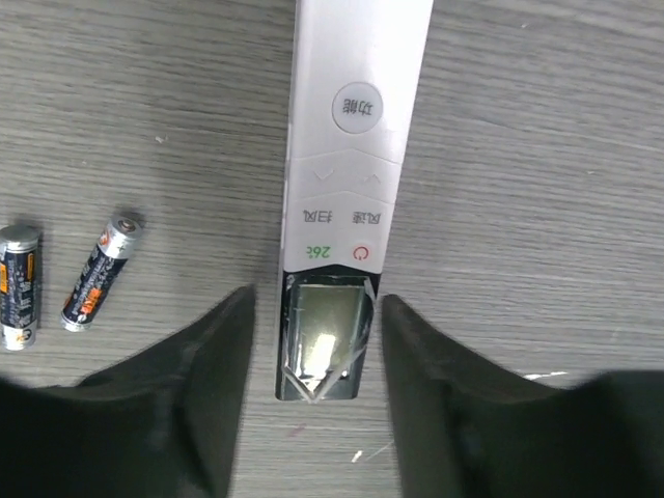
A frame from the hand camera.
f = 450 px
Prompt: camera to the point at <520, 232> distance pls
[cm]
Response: 16.2 centimetres

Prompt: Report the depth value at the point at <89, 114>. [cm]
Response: 12.3 centimetres

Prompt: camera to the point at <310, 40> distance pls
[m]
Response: 0.100 metres

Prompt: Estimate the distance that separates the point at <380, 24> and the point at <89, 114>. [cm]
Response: 8.3 centimetres

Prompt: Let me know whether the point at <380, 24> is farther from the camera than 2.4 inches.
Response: yep

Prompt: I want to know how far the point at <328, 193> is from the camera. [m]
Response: 0.117 metres

